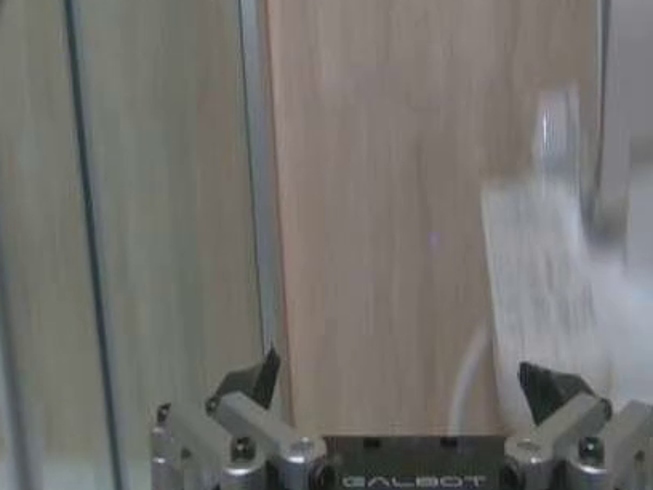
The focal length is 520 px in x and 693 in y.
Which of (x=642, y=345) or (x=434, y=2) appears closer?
(x=642, y=345)

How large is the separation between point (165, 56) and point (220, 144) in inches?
5.05

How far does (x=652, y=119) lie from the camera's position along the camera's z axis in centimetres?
34.9

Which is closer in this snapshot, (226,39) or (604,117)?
(604,117)

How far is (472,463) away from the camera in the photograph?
129mm

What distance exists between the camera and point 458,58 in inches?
28.19

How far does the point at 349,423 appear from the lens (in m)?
0.788

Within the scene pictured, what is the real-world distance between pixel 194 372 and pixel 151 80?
0.956 feet

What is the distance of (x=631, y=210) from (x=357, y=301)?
455mm

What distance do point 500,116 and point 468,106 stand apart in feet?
0.152

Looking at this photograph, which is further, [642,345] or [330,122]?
[330,122]

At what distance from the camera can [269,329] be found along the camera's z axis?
808 millimetres

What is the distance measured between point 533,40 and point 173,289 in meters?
0.546

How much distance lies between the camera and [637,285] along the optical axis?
0.348 m

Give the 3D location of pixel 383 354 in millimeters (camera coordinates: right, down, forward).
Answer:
(84, 121, 766)

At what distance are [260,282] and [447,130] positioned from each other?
328 millimetres

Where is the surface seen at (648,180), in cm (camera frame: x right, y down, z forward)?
(23.5, -3.5, 35.4)

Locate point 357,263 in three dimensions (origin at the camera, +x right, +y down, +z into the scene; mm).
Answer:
(47, 20, 767)

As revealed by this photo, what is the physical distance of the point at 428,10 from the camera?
723 mm

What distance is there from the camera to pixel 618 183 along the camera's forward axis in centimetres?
36.1

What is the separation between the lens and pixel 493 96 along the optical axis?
2.326 ft
